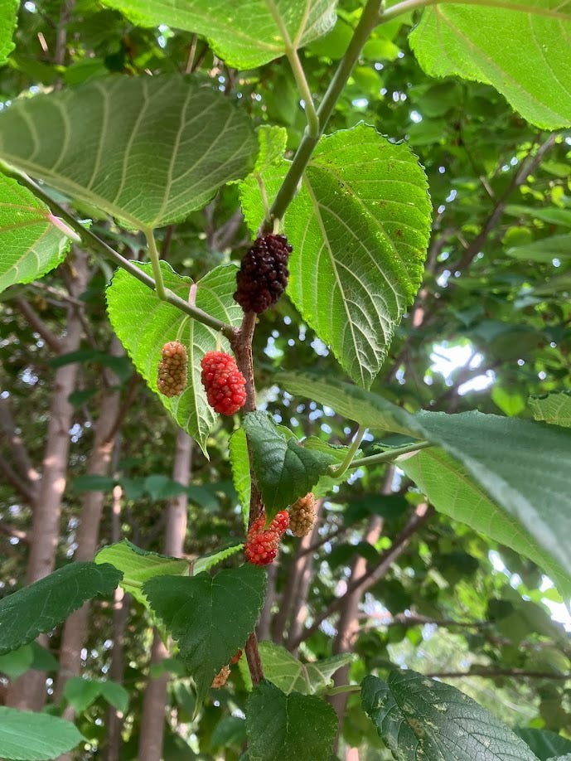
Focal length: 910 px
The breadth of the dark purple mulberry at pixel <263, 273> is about 0.015 meters.
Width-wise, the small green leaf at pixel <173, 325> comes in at 0.041 meters.
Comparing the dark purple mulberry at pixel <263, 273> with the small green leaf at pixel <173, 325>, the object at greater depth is the small green leaf.
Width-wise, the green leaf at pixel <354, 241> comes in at 0.056 meters.
